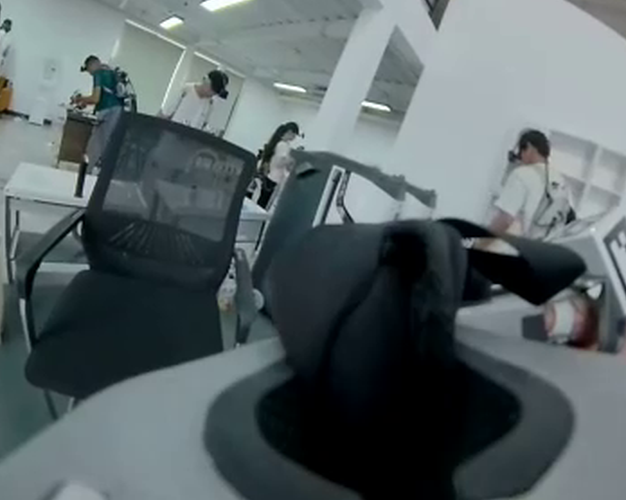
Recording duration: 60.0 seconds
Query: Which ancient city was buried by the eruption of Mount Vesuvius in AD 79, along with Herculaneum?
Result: Pompeii was buried by the eruption along with Herculaneum.
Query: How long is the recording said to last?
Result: The recording is said to last 60.0 seconds.
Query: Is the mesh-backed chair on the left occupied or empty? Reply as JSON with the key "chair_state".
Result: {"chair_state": "empty"}
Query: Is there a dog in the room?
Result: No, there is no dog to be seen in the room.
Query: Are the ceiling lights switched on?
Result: Yes, they are on.
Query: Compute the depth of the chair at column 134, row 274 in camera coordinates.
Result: Close to 0.87 m.
